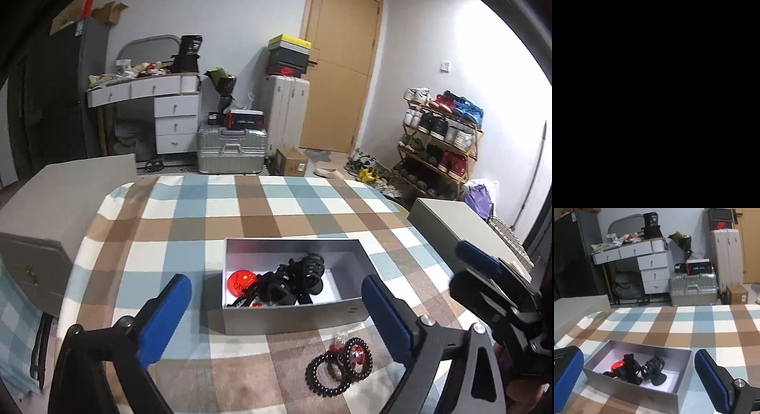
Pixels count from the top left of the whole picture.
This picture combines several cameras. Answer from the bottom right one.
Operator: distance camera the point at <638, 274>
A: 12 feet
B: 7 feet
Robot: B
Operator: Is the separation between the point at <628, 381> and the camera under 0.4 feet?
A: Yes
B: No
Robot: B
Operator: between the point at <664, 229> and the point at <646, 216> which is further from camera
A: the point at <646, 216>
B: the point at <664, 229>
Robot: B
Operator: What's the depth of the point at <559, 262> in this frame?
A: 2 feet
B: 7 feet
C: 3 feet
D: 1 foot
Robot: B
